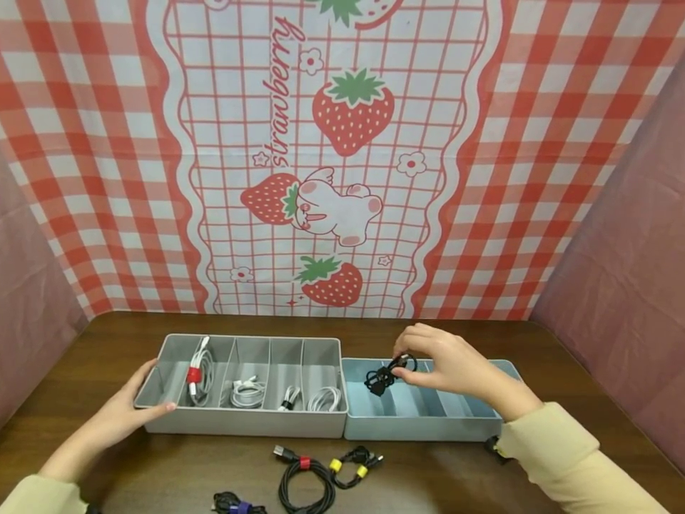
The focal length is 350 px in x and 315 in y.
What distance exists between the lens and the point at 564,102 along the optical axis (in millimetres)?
581

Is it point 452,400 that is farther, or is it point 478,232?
point 478,232

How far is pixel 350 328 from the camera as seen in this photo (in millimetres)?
770

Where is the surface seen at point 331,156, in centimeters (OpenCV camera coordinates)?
(-2.0, -18.2, 56.9)

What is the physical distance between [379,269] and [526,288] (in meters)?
0.324

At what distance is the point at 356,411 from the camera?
1.921 ft

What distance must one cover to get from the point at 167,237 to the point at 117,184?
13.0cm

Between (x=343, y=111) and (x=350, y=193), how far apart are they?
0.489 feet

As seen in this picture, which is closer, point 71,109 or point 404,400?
point 71,109

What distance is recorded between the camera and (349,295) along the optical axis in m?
0.760

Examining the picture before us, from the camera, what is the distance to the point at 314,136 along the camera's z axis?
21.51 inches

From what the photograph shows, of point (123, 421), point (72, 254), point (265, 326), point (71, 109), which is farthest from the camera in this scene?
point (265, 326)

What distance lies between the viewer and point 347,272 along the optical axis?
726mm

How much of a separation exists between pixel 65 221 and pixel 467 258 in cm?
75.9

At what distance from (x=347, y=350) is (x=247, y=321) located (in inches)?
9.24

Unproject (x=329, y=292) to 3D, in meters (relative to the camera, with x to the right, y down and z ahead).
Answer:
(-0.029, 0.085, 0.749)

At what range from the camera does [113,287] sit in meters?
0.678

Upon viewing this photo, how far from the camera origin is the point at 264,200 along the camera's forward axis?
59.3 cm

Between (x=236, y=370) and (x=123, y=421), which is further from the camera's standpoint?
(x=236, y=370)

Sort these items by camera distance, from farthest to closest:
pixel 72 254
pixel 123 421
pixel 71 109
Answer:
pixel 72 254 > pixel 71 109 > pixel 123 421

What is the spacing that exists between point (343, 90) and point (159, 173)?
12.67 inches

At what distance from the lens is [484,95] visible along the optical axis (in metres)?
0.537

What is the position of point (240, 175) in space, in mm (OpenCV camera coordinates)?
(-168, -149, 552)
